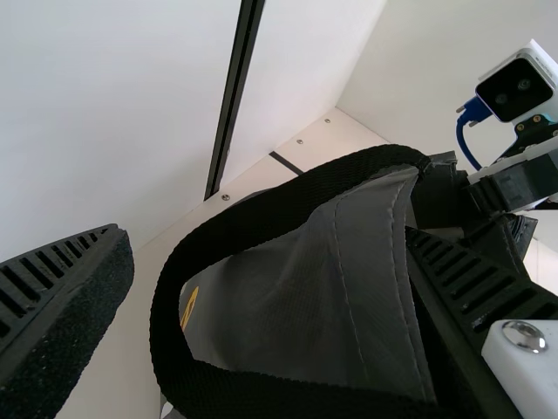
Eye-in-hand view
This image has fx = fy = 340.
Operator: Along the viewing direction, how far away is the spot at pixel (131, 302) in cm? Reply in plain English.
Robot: 44.2 cm or so.
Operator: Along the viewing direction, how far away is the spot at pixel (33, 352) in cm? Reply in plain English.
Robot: 6.6 cm or so.
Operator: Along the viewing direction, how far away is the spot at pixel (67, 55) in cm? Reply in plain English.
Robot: 23.3 cm or so.
